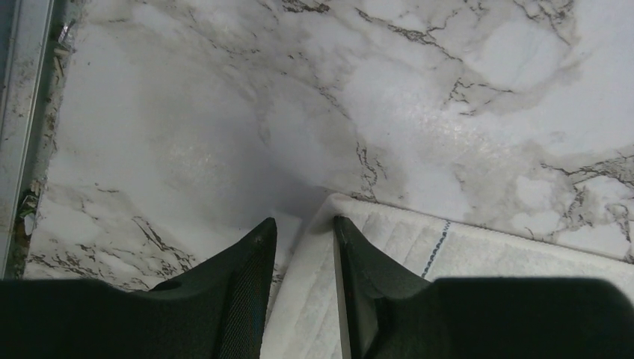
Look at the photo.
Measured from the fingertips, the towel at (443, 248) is 3.0 inches away.
